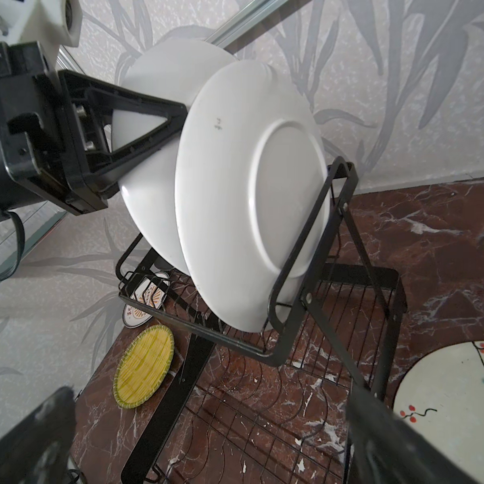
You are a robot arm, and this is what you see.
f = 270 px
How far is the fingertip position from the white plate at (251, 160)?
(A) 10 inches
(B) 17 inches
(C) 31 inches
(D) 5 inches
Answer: D
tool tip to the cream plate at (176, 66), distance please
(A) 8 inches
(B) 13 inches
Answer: A
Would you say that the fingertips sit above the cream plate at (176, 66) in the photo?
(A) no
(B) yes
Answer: A
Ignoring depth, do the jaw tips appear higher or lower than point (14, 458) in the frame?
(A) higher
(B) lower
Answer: A
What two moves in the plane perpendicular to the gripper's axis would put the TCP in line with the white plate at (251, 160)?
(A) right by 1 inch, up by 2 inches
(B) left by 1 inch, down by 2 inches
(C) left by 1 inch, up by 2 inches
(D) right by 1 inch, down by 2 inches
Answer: A
